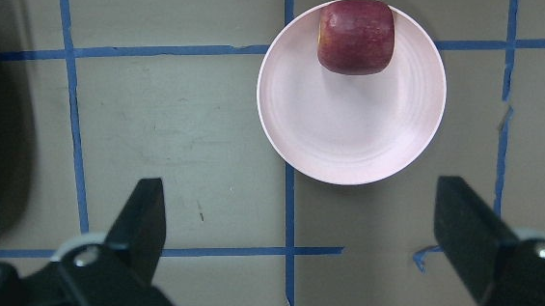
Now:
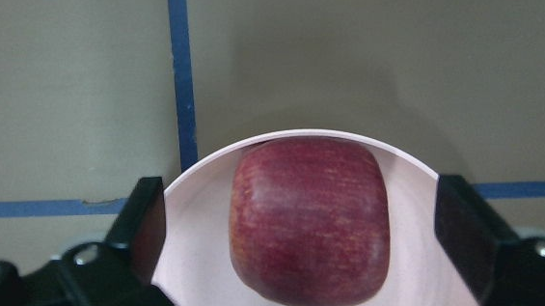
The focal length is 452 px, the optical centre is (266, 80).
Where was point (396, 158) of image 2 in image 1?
[398, 16]
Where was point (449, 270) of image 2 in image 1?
[424, 86]
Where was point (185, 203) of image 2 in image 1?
[288, 43]
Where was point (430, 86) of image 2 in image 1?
out of view
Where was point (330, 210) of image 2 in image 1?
[369, 18]
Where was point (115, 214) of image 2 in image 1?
[248, 53]
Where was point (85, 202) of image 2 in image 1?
[232, 47]
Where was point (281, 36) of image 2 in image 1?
out of view
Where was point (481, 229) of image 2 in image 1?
on the gripper
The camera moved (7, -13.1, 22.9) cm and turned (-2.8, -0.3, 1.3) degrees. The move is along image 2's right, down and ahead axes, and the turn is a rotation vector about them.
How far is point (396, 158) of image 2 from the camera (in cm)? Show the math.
Match in image 1: (398, 16)
Lens distortion: small
With the camera's turn undone = (398, 16) rotated by (2.8, 0.3, -1.3) degrees = (400, -10)
Parallax in y = -10 - 158 = -168 px
Pixels from centre = -10 - 80 = -90 px
Depth = (focal length · move down - pixels from centre · move ahead) / parallax = (452 · (-13.1) - (-90) · 22.9) / (-168) = (-5921.2 - (-2061)) / (-168) = -3860.2 / (-168) = 23.0 cm
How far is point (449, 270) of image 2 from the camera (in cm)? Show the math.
Match in image 1: (424, 86)
Lens distortion: small
With the camera's turn undone = (424, 86) rotated by (2.8, 0.3, -1.3) degrees = (427, 60)
Parallax in y = 60 - 270 = -210 px
Pixels from centre = 60 - 80 = -20 px
Depth = (focal length · move down - pixels from centre · move ahead) / parallax = (452 · (-13.1) - (-20) · 22.9) / (-210) = (-5921.2 - (-458)) / (-210) = -5463.2 / (-210) = 26.0 cm
